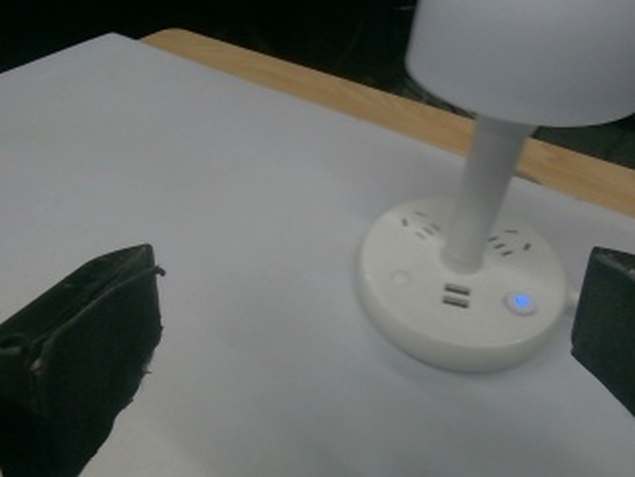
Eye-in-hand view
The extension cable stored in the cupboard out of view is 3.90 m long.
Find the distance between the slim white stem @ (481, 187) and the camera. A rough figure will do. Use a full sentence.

The slim white stem @ (481, 187) has a depth from the camera of 0.20 m.

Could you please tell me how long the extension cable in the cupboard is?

The extension cable is 3.90 m long.

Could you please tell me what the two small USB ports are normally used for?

They are normally used for charging or powering electronic devices.

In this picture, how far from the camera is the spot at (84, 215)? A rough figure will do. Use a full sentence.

From the lens, the spot at (84, 215) is about 0.33 m away.

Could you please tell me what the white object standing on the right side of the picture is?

It is a white table lamp with sockets in its base.

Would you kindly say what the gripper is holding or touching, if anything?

Nothing at all

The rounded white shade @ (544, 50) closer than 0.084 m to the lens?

Nope

